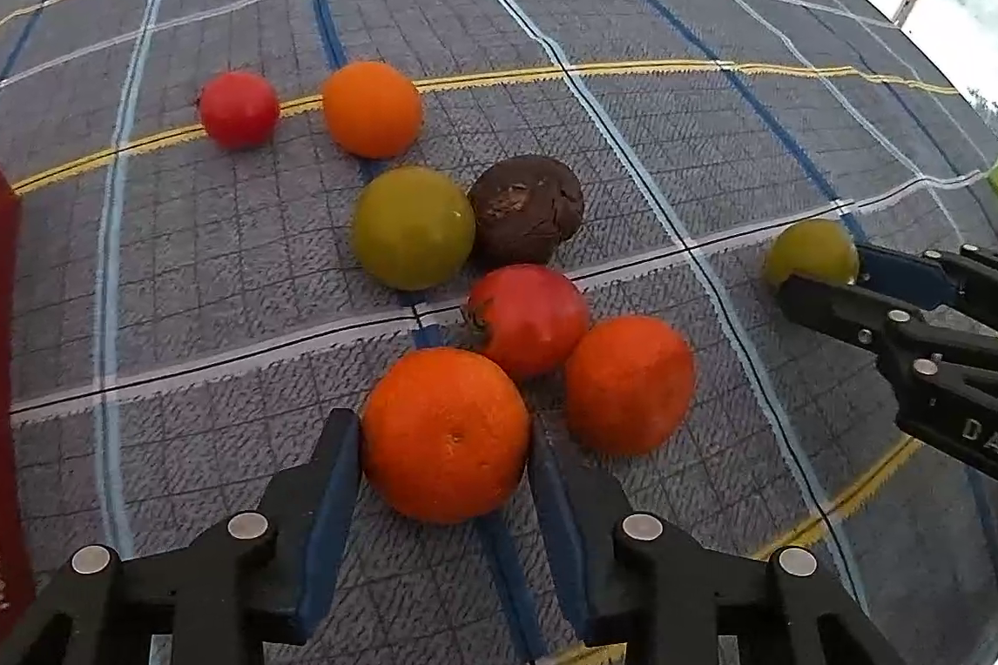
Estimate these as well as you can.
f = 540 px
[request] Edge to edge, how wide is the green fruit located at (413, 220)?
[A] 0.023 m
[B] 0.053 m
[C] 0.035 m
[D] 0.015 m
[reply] C
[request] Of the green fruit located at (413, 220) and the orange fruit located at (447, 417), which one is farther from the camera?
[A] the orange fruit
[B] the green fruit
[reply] B
